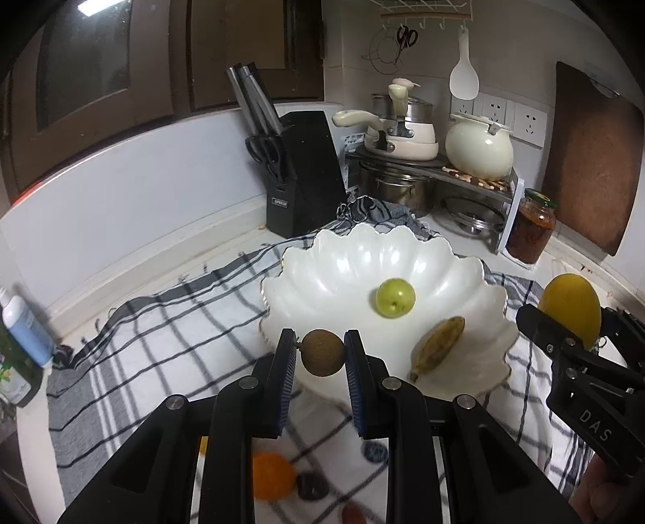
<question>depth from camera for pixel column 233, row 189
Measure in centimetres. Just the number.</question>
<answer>44.4</answer>
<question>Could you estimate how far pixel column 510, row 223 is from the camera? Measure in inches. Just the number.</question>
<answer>14.1</answer>
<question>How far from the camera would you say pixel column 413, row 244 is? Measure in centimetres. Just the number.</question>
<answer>34.8</answer>
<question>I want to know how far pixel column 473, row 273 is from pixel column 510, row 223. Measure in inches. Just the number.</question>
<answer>7.6</answer>
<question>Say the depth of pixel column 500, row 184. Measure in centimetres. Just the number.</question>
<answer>39.1</answer>
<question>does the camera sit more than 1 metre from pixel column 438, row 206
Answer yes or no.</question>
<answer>no</answer>
